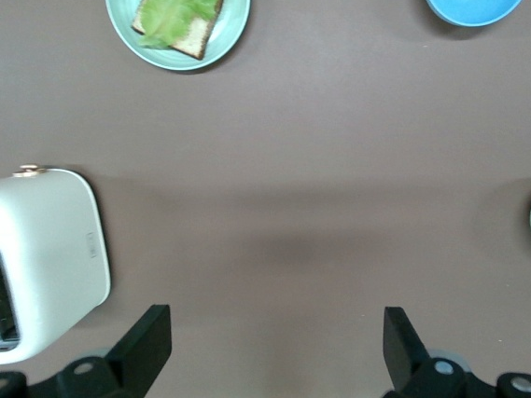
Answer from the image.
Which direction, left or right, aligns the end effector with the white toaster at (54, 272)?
Left
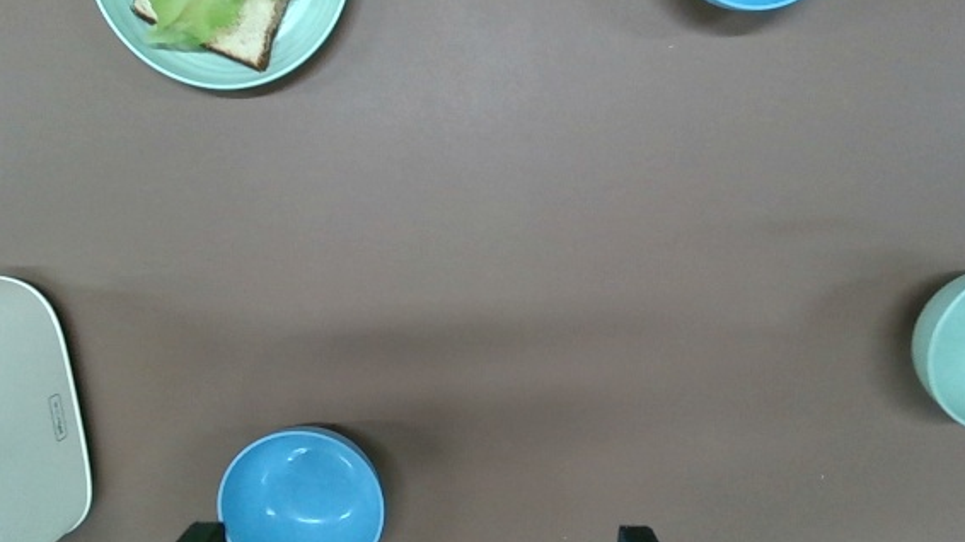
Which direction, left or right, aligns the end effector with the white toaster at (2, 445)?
Left
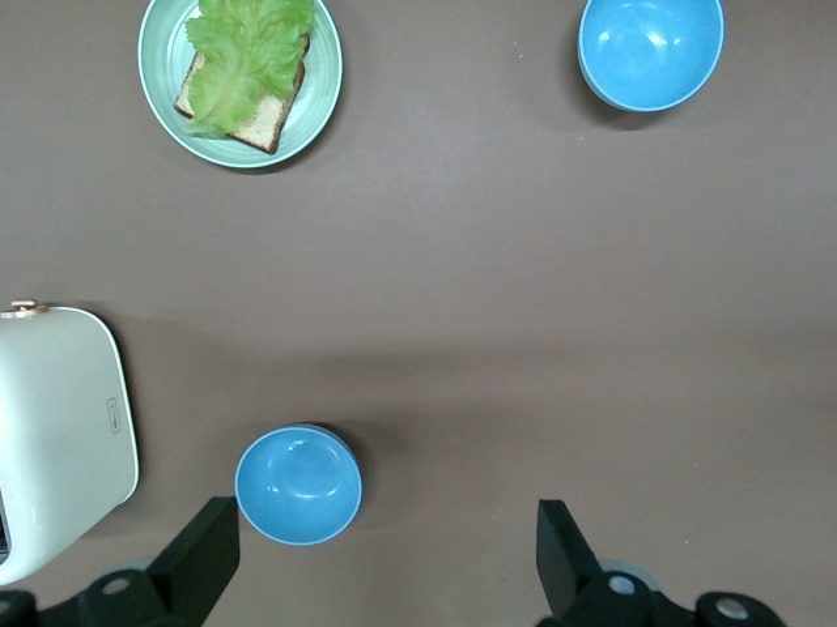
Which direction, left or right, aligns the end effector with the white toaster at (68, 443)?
Left
